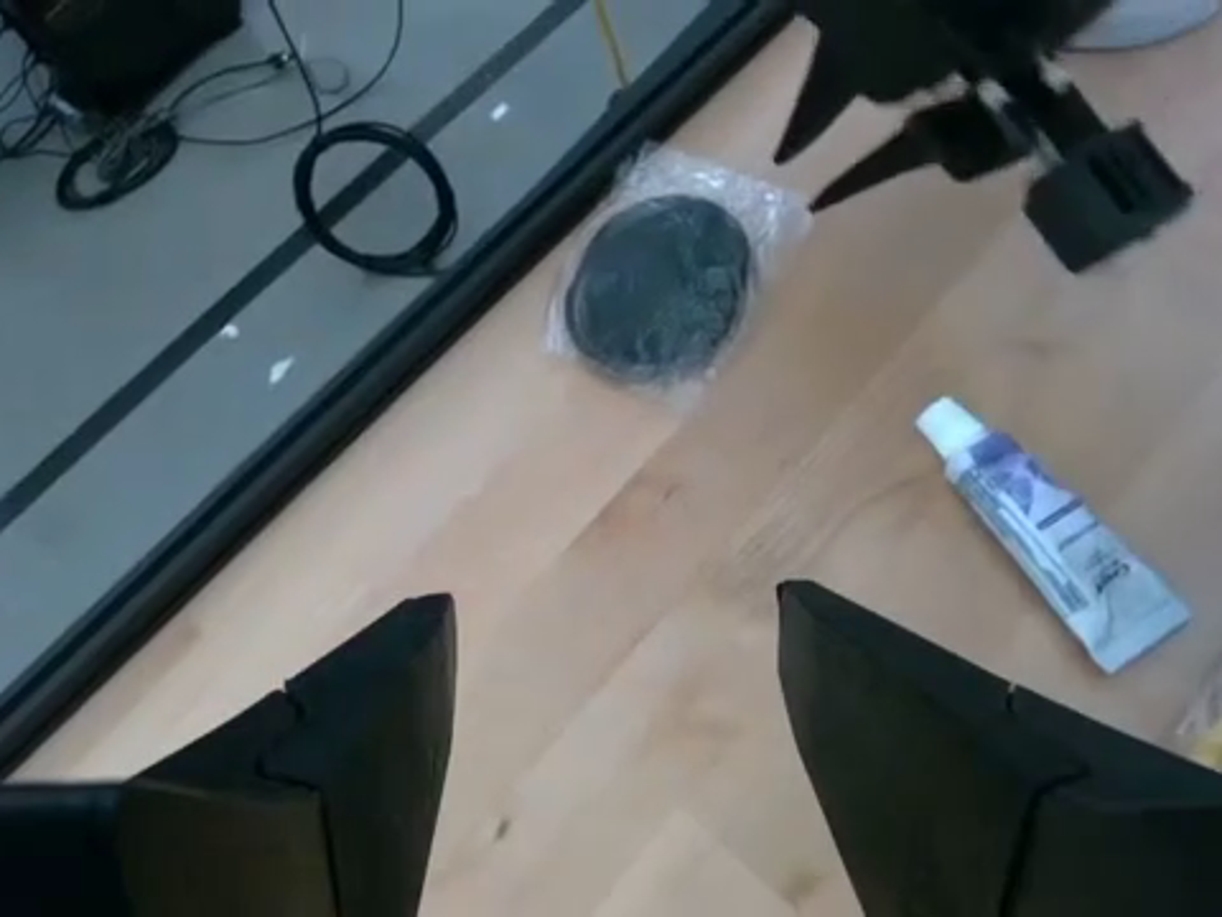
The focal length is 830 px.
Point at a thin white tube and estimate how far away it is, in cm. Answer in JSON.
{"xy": [1052, 533], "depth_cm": 26.9}
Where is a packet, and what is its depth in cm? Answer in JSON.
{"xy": [658, 281], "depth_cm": 36.3}
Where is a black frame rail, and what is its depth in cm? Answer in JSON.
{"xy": [306, 444], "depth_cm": 36.3}
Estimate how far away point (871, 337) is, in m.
0.336
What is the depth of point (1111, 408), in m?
0.298
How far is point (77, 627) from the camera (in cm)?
34.7
